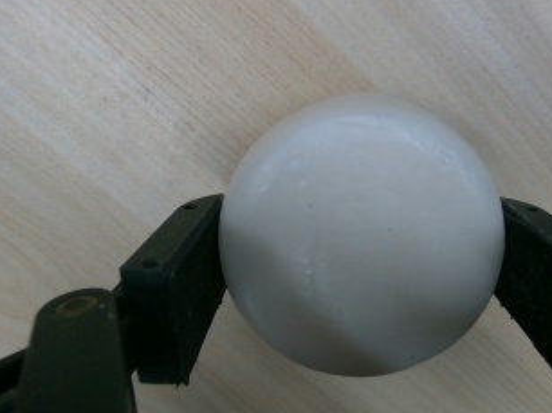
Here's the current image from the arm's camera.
Question: For a 3 centimeters opening, is the round white soap narrow enough?
Answer: No

Question: How far away from the viewer does the round white soap sit? Report lengths in cm. Reply in plain English.
Answer: Somewhere near 7.4 centimeters.

